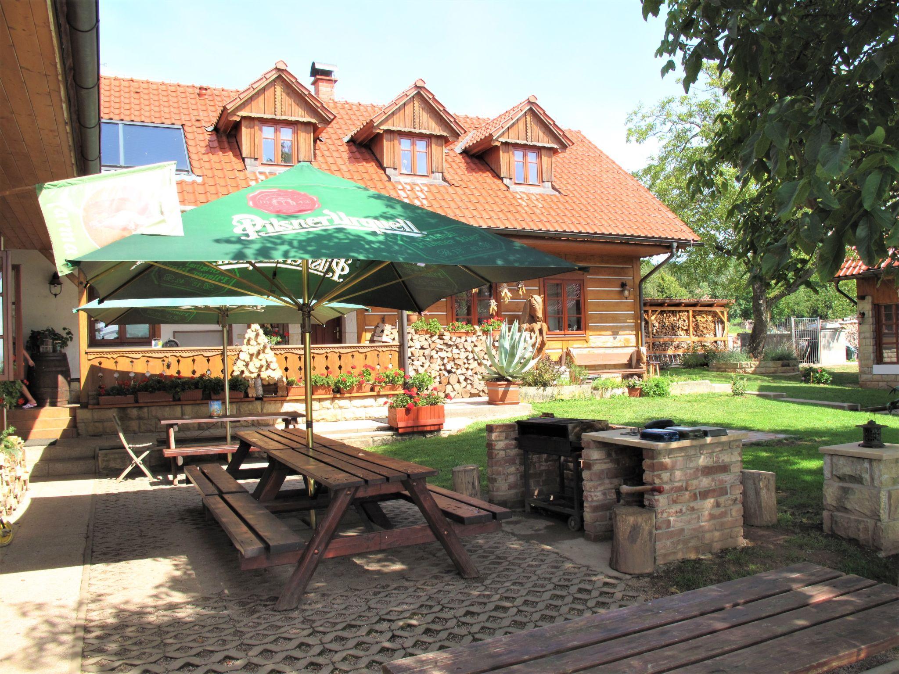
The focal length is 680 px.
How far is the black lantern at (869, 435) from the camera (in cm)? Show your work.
Endpoints: (856, 425), (885, 425)
True span: about 19.9 cm
Apparent span = 885 - 856 = 29 px
Depth = focal length * true span / apparent span = 680 * 19.9 / 29 = 466.6 cm
